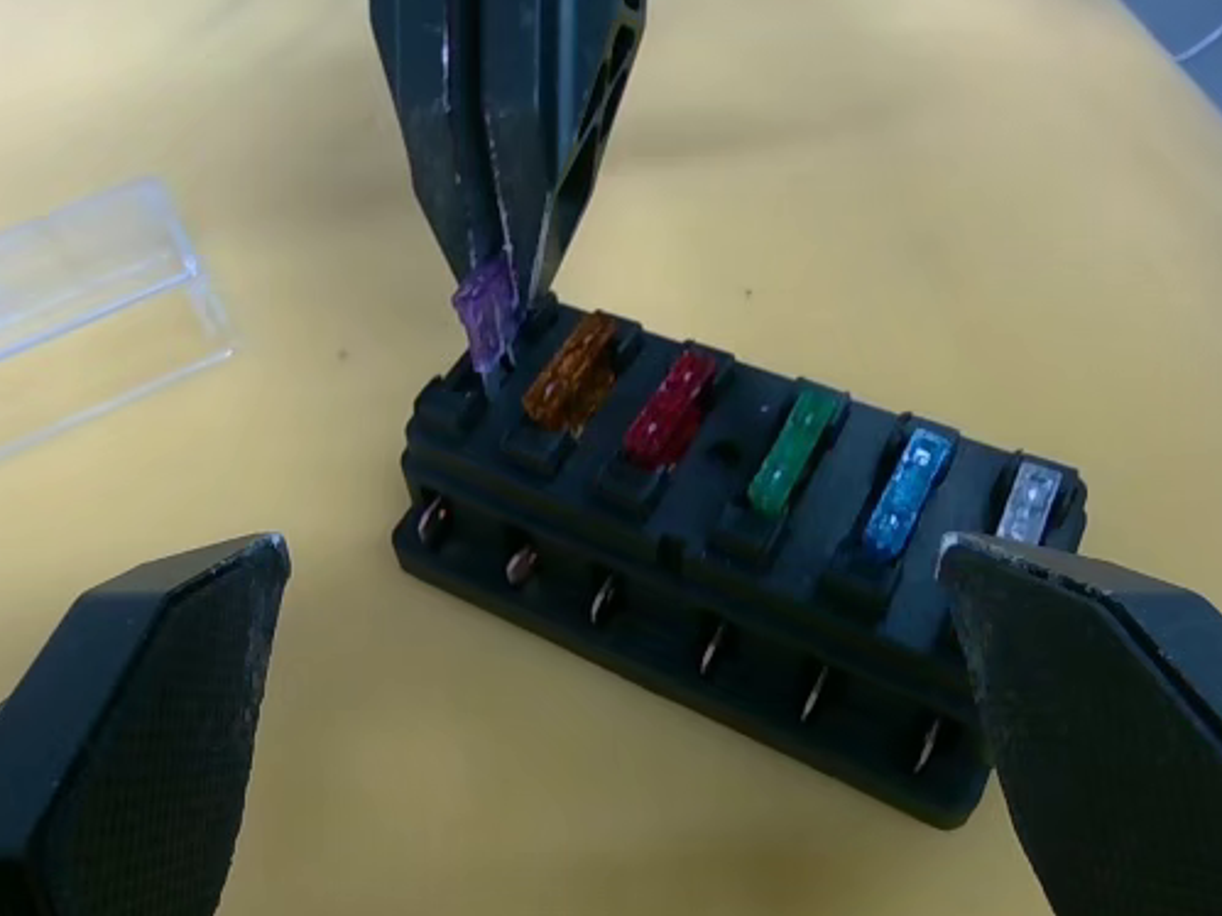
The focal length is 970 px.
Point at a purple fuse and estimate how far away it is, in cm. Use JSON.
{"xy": [483, 300], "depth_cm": 14.0}
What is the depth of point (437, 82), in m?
0.124
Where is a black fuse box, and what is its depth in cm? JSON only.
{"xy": [750, 618], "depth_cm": 13.3}
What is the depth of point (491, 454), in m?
0.148
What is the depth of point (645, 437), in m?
0.142
